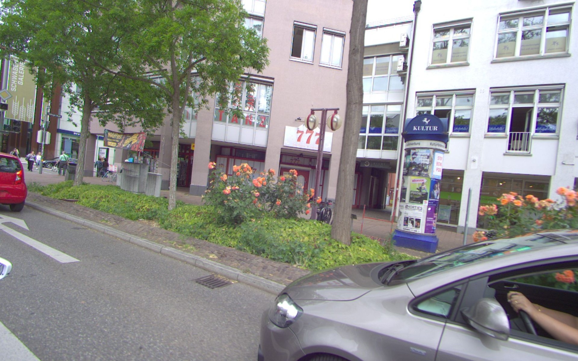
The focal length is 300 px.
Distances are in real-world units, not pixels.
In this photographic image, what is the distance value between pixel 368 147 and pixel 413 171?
9.34 metres

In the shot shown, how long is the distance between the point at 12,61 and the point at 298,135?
1305cm

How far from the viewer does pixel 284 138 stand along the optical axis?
18027 millimetres

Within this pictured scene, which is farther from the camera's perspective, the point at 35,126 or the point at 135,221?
the point at 35,126

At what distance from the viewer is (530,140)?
43.9 feet

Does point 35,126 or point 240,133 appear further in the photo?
point 35,126

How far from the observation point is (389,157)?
57.1 ft

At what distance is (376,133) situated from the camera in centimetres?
1788

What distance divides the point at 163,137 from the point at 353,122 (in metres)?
15.4

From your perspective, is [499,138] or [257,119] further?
[257,119]

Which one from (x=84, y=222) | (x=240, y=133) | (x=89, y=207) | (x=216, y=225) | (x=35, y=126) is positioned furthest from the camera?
(x=35, y=126)

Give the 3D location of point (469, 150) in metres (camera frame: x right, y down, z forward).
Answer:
(8.69, -1.76, 14.43)

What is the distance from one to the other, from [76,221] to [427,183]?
9886mm

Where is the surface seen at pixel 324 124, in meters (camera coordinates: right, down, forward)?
(1.13, -2.02, 9.69)

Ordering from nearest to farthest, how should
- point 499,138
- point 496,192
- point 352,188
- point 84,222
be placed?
point 352,188, point 84,222, point 499,138, point 496,192

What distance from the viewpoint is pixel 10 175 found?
719 centimetres

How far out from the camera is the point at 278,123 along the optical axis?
17971 millimetres

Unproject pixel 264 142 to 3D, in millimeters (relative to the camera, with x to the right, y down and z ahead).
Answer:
(-1561, -2702, 17993)

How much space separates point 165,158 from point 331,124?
12881mm

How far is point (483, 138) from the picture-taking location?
1412 centimetres

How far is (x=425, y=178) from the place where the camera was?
30.7ft

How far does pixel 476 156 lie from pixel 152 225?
46.9ft

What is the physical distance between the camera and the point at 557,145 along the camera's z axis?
12.8m
